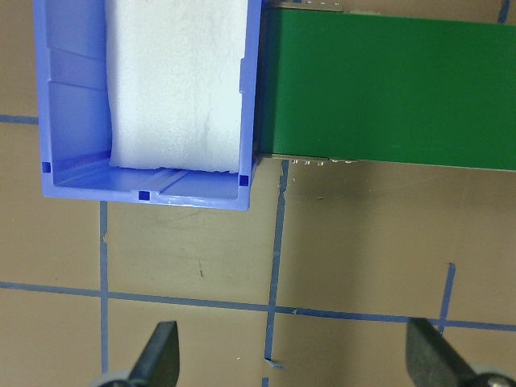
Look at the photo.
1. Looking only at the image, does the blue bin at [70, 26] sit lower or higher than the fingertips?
higher
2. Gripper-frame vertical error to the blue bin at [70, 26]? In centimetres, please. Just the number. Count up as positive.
20.0
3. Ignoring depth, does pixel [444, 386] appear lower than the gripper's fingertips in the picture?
yes
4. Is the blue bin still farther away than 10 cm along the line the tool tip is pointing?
yes
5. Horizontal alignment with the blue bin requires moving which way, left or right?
left
